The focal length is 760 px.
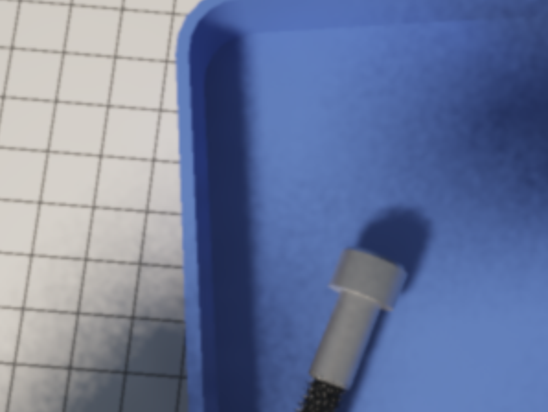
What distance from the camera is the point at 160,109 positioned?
191 millimetres

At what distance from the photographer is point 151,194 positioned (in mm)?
186

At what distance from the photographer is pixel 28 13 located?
0.200m

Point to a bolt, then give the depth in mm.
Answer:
(333, 370), 157 mm

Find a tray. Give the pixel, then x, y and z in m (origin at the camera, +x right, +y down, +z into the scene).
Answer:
[491, 337], at (0.050, 0.030, 0.167)

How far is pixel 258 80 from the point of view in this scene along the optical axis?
0.613 ft

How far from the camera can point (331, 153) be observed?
18.1 centimetres

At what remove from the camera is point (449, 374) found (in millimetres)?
166

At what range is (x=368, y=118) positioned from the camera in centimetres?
18.2

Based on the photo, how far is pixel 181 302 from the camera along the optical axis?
17.9 cm
